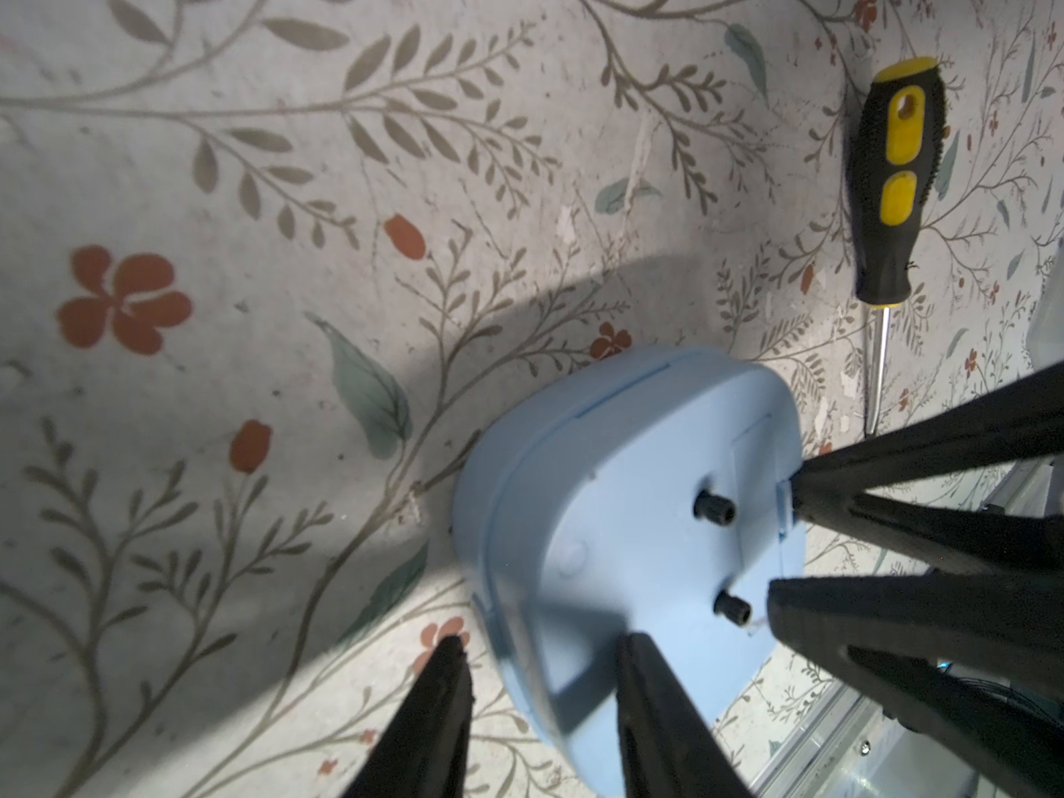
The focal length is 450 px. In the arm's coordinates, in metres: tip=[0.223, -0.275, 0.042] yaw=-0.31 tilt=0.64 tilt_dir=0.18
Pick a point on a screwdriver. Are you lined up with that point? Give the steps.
Screwdriver: at (895, 182)
Going straight down, the gripper lands at: (537, 657)
Gap right in the picture ≈ 0.159 m
Gap up in the picture ≈ 0.111 m
Picture right, in the arm's axes = (cos(yaw), sin(yaw)) = (cos(-0.31), sin(-0.31)) = (0.952, -0.305)
Picture up, in the arm's axes = (-sin(yaw), cos(yaw)) = (0.305, 0.952)
Move = gap right × picture right + gap up × picture up = 0.159 × (0.952, -0.305) + 0.111 × (0.305, 0.952) = (0.185, 0.057) m
Goal = tip + move = (0.223, -0.275) + (0.185, 0.057) = (0.408, -0.218) m
Length of the move = √(0.185² + 0.057²) = 0.194 m
Lined up (within 0.02 m)? 0.194 ≥ 0.02, so no
